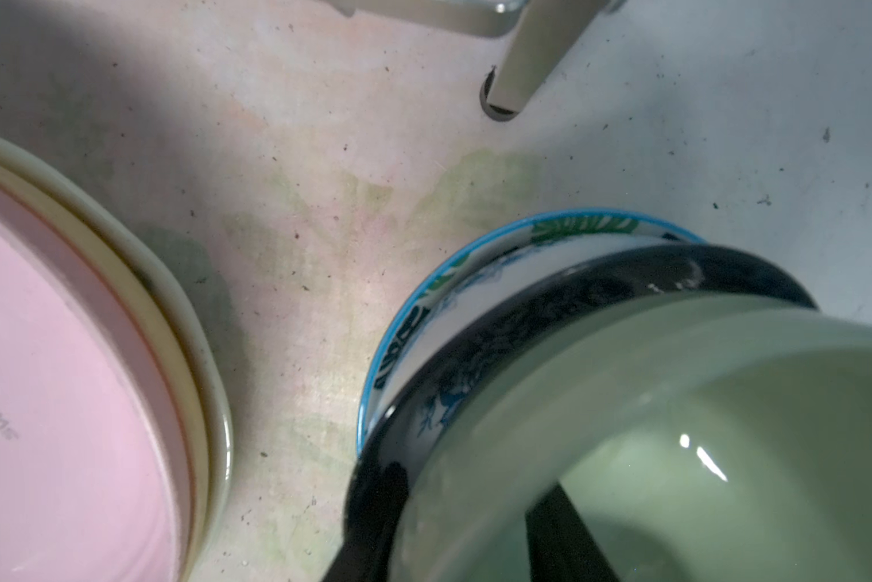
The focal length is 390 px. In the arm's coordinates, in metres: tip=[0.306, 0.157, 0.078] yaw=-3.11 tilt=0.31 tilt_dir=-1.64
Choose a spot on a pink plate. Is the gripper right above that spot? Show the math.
Pink plate: pixel (43, 495)
Spot straight below the gripper: (451, 361)
Gap right in the image ≈ -0.145 m
Gap up in the image ≈ -0.032 m
Image right, in the arm's axes = (cos(yaw), sin(yaw)) = (cos(-3.11), sin(-3.11)) = (-1.000, -0.032)
Image up, in the arm's axes = (-sin(yaw), cos(yaw)) = (0.032, -1.000)
Move = gap right * image right + gap up * image up = -0.145 * (-1.000, -0.032) + (-0.032) * (0.032, -1.000) = (0.144, 0.037) m
Goal = tip + move = (0.306, 0.157) + (0.144, 0.037) = (0.450, 0.194) m
Length of the move = sqrt(0.144^2 + 0.037^2) = 0.149 m
Lined up (within 0.02 m)? 0.149 >= 0.02, so no
